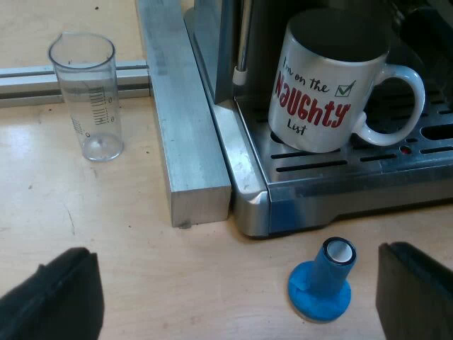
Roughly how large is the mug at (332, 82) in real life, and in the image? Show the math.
Actual span ~ 11.9 cm
Edge pixels: (276, 70), (424, 102)
Span in the image = sqrt((424 - 276)**2 + (102 - 70)**2) = 151 px
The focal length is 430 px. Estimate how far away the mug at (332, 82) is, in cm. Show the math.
Depth = focal length * actual span / span in the image = 430 * 11.9 / 151 = 33.9 cm
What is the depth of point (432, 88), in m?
0.461
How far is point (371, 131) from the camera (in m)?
0.383
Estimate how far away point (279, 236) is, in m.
0.393
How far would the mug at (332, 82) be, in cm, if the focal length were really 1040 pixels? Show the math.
Depth = focal length * actual span / span in the image = 1040 * 11.9 / 151 = 82.0 cm
